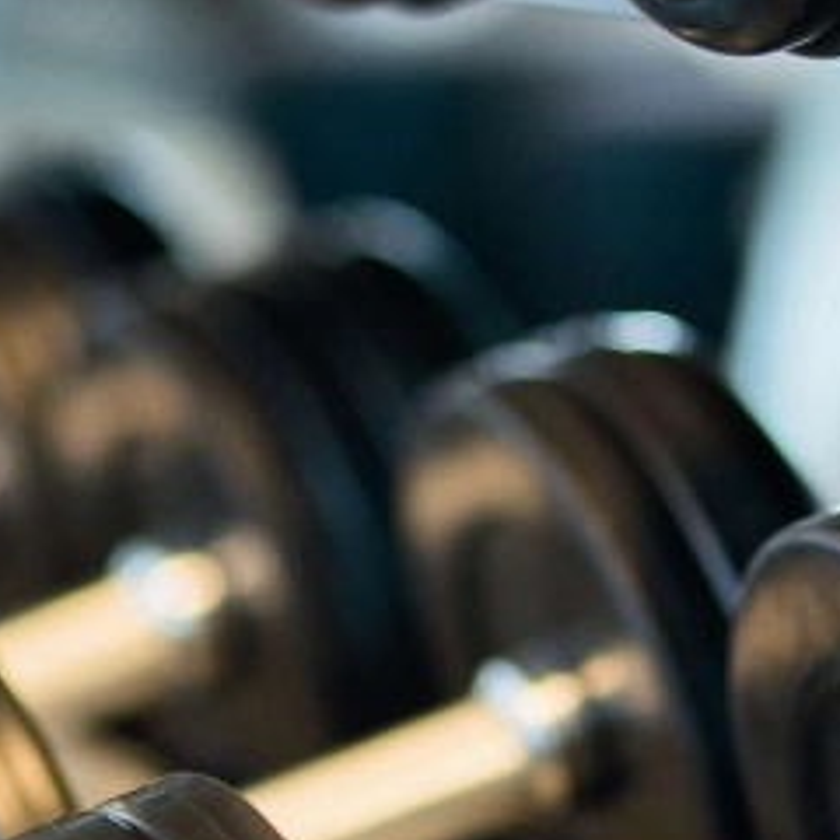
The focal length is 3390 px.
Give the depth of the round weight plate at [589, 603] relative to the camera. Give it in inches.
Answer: 34.2 inches.
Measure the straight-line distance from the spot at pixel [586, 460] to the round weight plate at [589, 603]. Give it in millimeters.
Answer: 43 millimeters.
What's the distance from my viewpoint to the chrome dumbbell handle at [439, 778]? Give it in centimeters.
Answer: 87.7 centimeters.
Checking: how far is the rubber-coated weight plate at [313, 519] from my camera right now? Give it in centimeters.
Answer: 96.8 centimeters.
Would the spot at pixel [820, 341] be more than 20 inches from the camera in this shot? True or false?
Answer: True.
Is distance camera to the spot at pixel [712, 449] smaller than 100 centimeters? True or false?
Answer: True.
